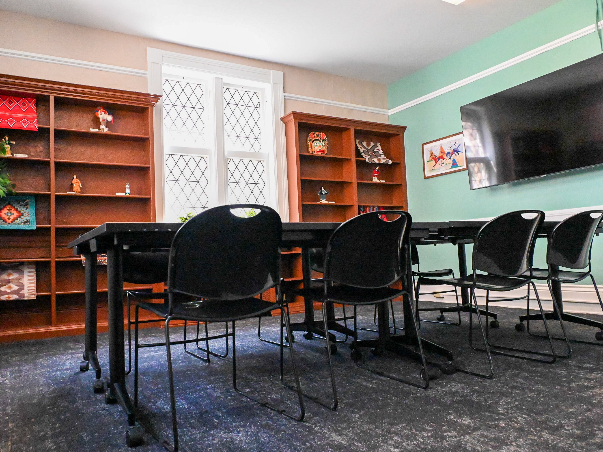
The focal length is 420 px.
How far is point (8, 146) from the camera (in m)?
3.607
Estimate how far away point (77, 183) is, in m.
3.928
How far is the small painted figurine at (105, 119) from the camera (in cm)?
408.2
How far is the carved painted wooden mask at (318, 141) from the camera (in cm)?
528.1
